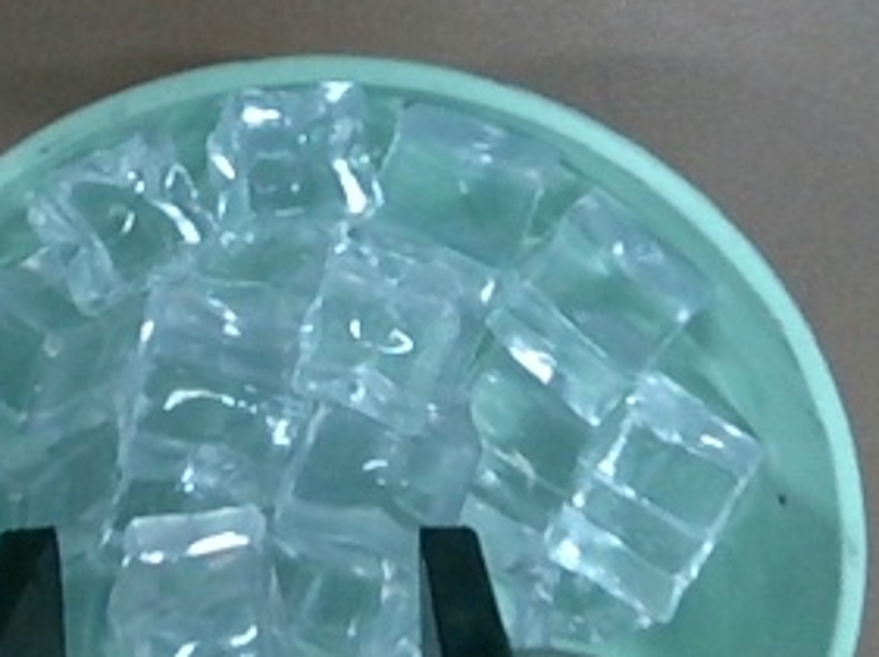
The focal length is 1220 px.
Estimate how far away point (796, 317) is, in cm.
14.2
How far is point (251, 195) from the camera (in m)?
0.157
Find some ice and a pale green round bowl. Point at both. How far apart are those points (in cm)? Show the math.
Ice: at (195, 611), depth ~ 16.7 cm
Pale green round bowl: at (771, 611), depth ~ 16.0 cm
Gap across the image ~ 7.7 cm
Depth gap = 16.7 - 16.0 = 0.7 cm
Straight-line distance = sqrt(gap across the image**2 + depth gap**2) = sqrt(7.7**2 + 0.7**2) = 7.7 cm
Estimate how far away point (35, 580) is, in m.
0.146
